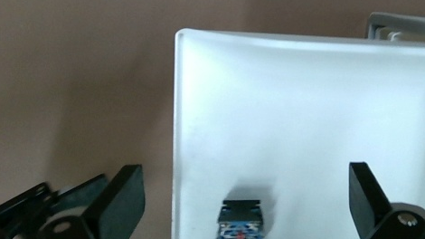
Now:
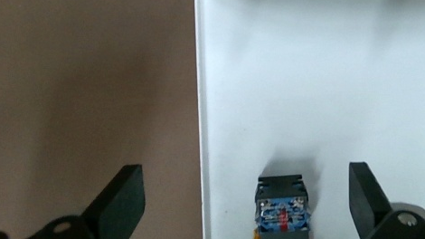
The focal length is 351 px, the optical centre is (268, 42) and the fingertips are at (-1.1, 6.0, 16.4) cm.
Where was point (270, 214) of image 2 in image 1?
[229, 234]
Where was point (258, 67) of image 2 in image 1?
[227, 107]
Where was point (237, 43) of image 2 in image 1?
[210, 87]
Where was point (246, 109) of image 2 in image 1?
[215, 142]
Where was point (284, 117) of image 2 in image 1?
[247, 150]
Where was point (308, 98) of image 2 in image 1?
[269, 135]
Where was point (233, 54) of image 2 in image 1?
[207, 96]
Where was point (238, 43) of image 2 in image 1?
[211, 87]
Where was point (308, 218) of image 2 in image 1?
out of view
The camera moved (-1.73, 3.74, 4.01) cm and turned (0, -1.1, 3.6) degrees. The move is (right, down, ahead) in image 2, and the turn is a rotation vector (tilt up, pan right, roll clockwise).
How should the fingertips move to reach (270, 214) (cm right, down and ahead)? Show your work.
Match in image 1: (229, 234)
Lens distortion: small
Corrected for the turn = (229, 234) rotated by (0, 1.1, -3.6) degrees = (248, 236)
Shift in x = 248 − 270 = -22 px
Pixels from centre = 248 − 268 = -20 px
Depth = (focal length × move right − pixels from centre × move ahead) ÷ shift = (351 × (-1.73) − (-20) × 4.01) ÷ (-22) = (-607.23 − (-80.2)) ÷ (-22) = -527.03 ÷ (-22) = 24.0 cm
Right of the camera = (x − centre x) × depth ÷ focal length = (270 − 268) × 24.0 ÷ 351 = 0.1 cm
Down from the camera = (y − centre y) × depth ÷ focal length = (214 − 42) × 24.0 ÷ 351 = 11.8 cm
Offset = (right, down, depth) − fingertips = (0.1, 11.8, 24.0) − (-1.1, 6.0, 16.4) = (1.2, 5.8, 7.6) cm
Between the fingers? no
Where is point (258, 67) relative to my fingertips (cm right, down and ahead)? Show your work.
Match in image 1: (227, 107)
Lens distortion: small
Corrected for the turn = (227, 107) rotated by (0, 1.1, -3.6) degrees = (238, 109)
Shift in y = 109 − 67 = 42 px
Pixels from centre = 109 − 42 = 67 px
Depth = (focal length × move down − pixels from centre × move ahead) ÷ shift = (351 × 3.74 − 67 × 4.01) ÷ 42 = (1312.74 − 268.67) ÷ 42 = 1044.07 ÷ 42 = 24.9 cm
Right of the camera = (x − centre x) × depth ÷ focal length = (258 − 268) × 24.9 ÷ 351 = -0.7 cm
Down from the camera = (y − centre y) × depth ÷ focal length = (67 − 42) × 24.9 ÷ 351 = 1.8 cm
Offset = (right, down, depth) − fingertips = (-0.7, 1.8, 24.9) − (-1.1, 6.0, 16.4) = (0.4, -4.2, 8.5) cm
Between the fingers? no
